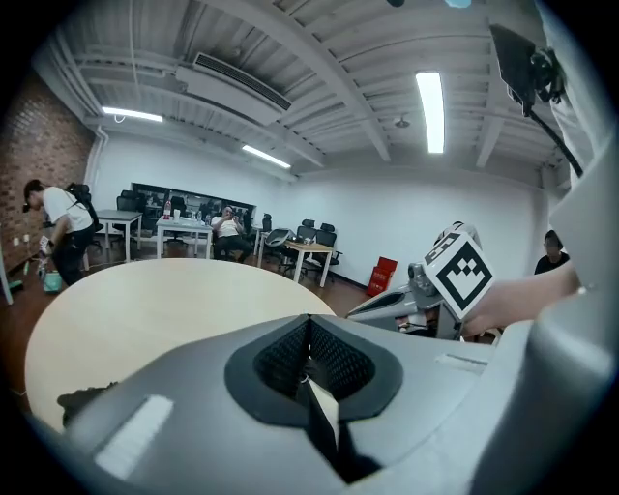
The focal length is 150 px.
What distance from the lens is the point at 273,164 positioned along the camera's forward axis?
3824 millimetres

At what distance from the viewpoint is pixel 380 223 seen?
8.975 feet

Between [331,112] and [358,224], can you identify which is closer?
[331,112]

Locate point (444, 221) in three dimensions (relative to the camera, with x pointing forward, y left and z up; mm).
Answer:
(1923, -2244, 380)

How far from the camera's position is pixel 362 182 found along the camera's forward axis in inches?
116.15

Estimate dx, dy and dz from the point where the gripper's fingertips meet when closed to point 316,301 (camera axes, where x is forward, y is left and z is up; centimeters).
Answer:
(49.9, -1.9, -19.4)

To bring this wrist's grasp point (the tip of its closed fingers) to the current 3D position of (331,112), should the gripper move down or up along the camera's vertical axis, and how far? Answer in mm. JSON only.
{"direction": "up", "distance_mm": 2159}

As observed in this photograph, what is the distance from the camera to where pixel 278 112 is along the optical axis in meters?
1.665

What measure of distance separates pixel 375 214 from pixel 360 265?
3.701ft

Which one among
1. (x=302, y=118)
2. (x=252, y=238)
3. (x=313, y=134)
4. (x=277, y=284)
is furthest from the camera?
(x=252, y=238)

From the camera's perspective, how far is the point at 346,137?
252.0 cm

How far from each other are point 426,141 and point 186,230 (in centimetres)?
401.8

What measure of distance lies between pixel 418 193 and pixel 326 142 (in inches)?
86.46

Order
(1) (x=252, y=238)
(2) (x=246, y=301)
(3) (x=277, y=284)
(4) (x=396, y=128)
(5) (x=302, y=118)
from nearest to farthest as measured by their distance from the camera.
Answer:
(2) (x=246, y=301), (3) (x=277, y=284), (4) (x=396, y=128), (5) (x=302, y=118), (1) (x=252, y=238)

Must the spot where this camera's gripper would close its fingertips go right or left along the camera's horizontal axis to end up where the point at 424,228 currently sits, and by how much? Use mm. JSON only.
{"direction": "right", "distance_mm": 1984}

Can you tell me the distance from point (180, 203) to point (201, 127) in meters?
1.947

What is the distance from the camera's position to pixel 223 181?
3.479 metres

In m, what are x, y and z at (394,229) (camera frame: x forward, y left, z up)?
(2.559, -1.598, 0.286)

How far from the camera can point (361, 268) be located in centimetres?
302.6

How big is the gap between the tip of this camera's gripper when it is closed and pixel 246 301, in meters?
0.491

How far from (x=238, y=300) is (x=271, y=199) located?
463.6cm

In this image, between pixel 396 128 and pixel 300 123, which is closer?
pixel 396 128

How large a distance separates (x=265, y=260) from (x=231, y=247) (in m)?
1.243

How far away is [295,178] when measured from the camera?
4.371 meters

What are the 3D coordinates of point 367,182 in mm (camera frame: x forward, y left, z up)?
(2876, -1213, 1340)

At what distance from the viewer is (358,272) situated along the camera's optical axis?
10.041 ft

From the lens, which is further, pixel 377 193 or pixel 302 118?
pixel 377 193
